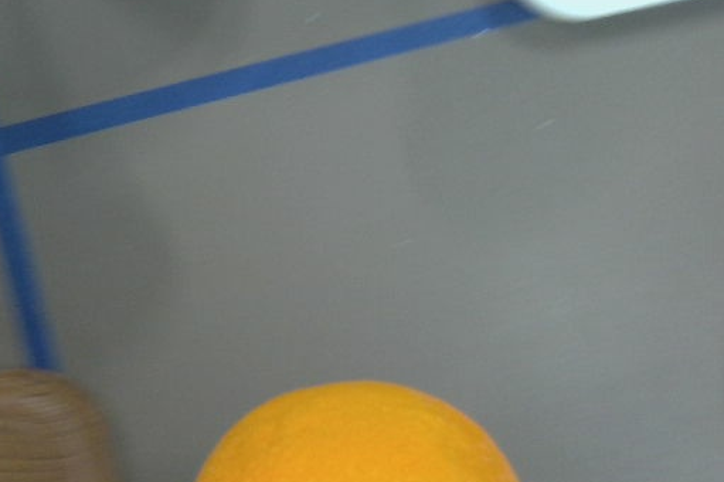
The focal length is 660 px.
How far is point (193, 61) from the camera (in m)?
0.239
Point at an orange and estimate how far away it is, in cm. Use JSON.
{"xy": [360, 440], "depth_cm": 13.4}
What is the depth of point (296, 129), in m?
0.246
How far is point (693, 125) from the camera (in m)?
0.267
